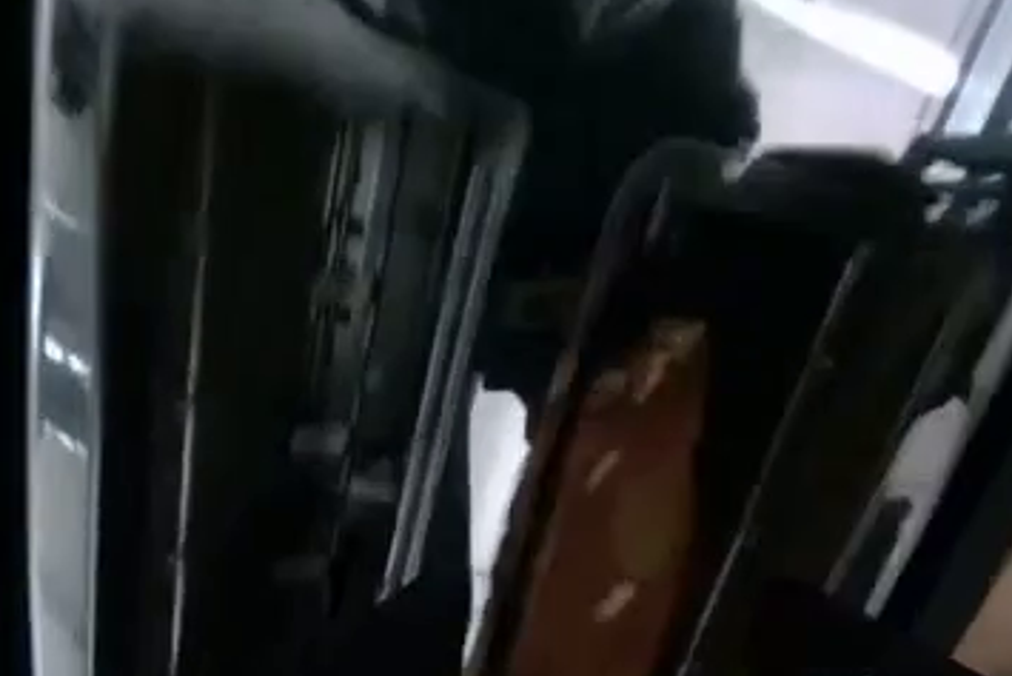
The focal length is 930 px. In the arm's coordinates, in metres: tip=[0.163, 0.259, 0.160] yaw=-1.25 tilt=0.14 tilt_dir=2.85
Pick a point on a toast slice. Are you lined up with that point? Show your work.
Toast slice: pixel (577, 623)
Going straight down, the gripper lands at: (624, 619)
Gap right in the image ≈ -0.005 m
Gap up in the image ≈ 0.004 m
Image right, in the arm's axes = (cos(yaw), sin(yaw)) = (cos(-1.25), sin(-1.25)) = (0.315, -0.949)
Image up, in the arm's axes = (-sin(yaw), cos(yaw)) = (0.949, 0.315)
Move = gap right × image right + gap up × image up = -0.005 × (0.315, -0.949) + 0.004 × (0.949, 0.315) = (0.002, 0.006) m
Goal = tip + move = (0.163, 0.259) + (0.002, 0.006) = (0.165, 0.265) m
Distance to move = √(0.002² + 0.006²) = 0.006 m
Lined up (within 0.02 m)? 0.006 < 0.02, so yes
